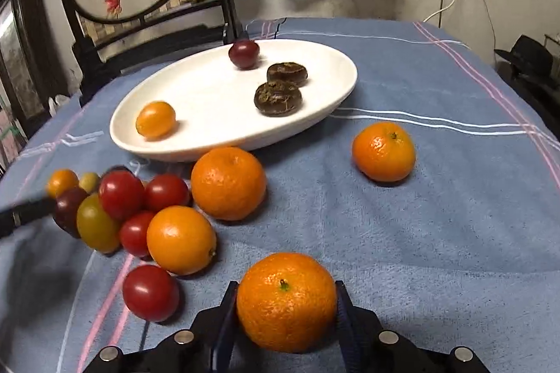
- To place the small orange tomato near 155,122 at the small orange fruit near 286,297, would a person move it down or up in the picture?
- down
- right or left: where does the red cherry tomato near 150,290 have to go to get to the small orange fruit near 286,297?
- right
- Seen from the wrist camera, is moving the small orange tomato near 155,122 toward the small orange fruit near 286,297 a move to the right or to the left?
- right
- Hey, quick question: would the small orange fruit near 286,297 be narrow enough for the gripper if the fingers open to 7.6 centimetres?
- yes
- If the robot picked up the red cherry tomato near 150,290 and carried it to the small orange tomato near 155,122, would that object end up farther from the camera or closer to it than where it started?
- farther
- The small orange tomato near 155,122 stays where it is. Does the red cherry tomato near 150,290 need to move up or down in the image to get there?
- up
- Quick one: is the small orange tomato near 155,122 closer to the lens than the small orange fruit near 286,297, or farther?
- farther
